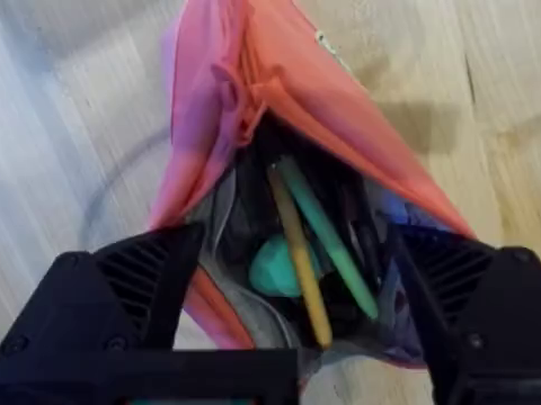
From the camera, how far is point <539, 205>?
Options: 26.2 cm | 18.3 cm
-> 26.2 cm
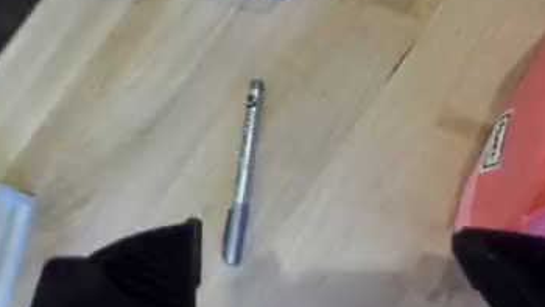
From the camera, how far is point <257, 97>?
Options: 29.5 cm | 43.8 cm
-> 43.8 cm
